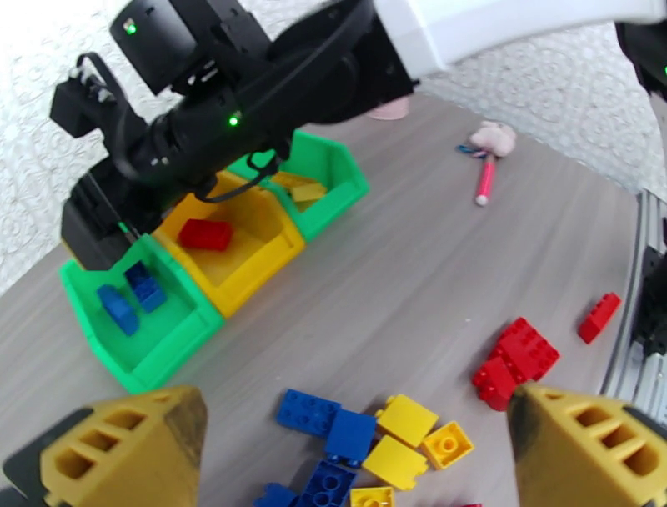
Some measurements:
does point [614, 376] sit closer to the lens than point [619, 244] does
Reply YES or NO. YES
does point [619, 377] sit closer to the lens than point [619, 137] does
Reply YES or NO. YES
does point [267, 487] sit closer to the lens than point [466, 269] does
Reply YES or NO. YES
